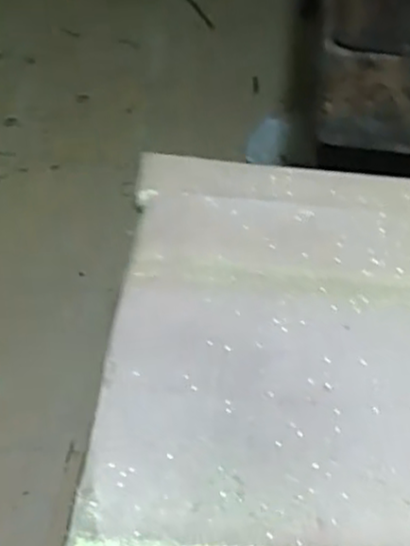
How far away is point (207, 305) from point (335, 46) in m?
0.449

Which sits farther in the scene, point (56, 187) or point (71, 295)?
point (56, 187)

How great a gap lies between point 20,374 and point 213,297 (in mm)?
915

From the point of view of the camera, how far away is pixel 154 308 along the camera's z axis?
0.675 meters

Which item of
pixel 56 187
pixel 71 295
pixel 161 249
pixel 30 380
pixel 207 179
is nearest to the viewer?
pixel 161 249

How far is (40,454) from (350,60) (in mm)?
910

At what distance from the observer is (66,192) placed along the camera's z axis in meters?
1.821

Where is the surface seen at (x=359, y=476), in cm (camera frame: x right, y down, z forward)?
(12.8, 16.9, 57.2)

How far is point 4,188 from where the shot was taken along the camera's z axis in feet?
5.968

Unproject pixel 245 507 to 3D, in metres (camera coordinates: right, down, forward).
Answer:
(0.032, 0.187, 0.554)

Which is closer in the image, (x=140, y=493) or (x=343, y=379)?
(x=140, y=493)

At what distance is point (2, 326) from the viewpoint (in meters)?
1.582

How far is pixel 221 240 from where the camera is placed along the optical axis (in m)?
0.724

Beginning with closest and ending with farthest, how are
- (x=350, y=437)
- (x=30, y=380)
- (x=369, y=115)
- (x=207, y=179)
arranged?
1. (x=350, y=437)
2. (x=207, y=179)
3. (x=369, y=115)
4. (x=30, y=380)

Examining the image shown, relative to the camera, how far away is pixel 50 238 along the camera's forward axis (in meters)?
1.737

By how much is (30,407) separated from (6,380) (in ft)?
0.279

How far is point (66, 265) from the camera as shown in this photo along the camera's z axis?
66.58 inches

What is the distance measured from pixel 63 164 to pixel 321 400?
4.497ft

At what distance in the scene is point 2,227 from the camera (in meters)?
1.765

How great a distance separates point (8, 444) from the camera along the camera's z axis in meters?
1.392

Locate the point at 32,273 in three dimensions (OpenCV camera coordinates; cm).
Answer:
(-38.8, 0.6, 167.3)

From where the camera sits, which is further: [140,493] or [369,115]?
[369,115]

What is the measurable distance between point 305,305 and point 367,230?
11.4 centimetres
